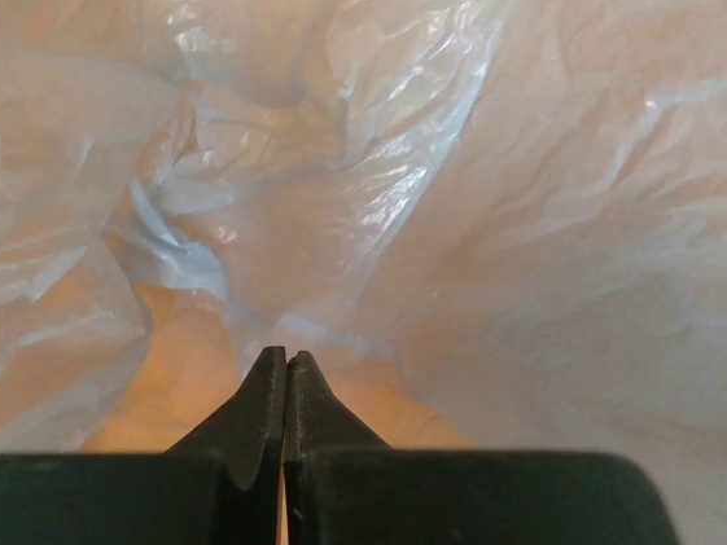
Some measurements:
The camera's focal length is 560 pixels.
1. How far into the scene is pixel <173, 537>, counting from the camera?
Around 3.1 centimeters.
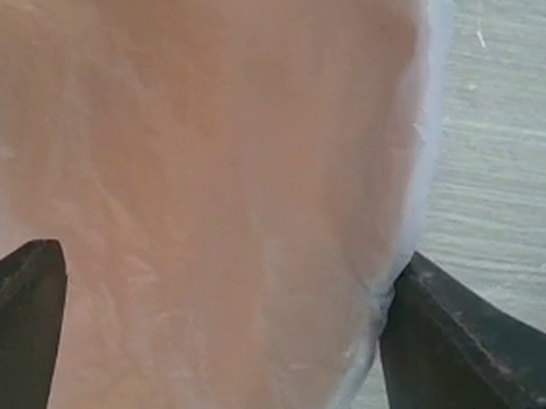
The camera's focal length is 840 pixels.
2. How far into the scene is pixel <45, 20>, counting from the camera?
Around 27.9 centimeters.
